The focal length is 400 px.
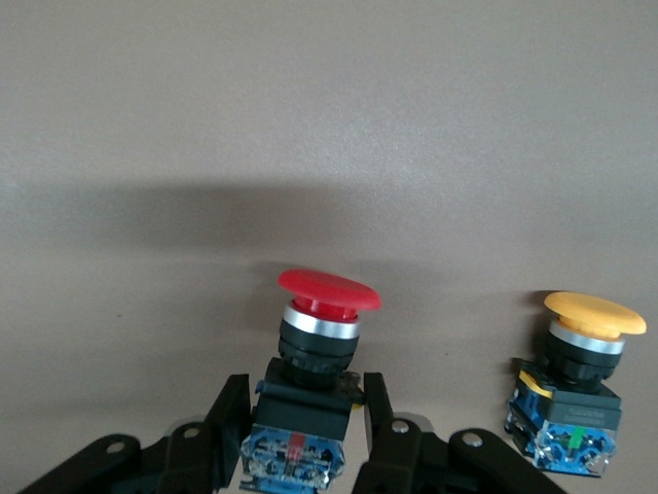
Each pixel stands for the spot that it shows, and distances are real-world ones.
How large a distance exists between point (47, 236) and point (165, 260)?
5.2cm

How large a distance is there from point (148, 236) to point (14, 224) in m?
0.057

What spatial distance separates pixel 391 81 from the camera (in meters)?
0.173

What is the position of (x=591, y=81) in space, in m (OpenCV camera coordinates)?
(0.118, -0.075, 0.178)

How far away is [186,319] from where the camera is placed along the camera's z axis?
18.3 centimetres

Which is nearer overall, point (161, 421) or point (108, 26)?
point (108, 26)

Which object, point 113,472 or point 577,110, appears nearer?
point 113,472

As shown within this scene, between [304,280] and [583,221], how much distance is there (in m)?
0.138

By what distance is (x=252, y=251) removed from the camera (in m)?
0.180

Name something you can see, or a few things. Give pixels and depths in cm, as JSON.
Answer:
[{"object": "orange-capped button", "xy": [581, 381], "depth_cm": 17.2}, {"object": "red-capped button", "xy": [327, 294], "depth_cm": 14.0}]

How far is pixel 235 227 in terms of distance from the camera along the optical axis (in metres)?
0.178

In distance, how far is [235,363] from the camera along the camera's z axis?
18.7cm

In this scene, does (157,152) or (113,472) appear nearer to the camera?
(113,472)

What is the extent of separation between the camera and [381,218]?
18.1 centimetres

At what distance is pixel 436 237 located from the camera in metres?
0.184

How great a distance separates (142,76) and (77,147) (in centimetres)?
4.1

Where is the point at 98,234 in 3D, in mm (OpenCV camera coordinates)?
(-103, -6, 175)

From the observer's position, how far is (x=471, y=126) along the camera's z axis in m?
0.178
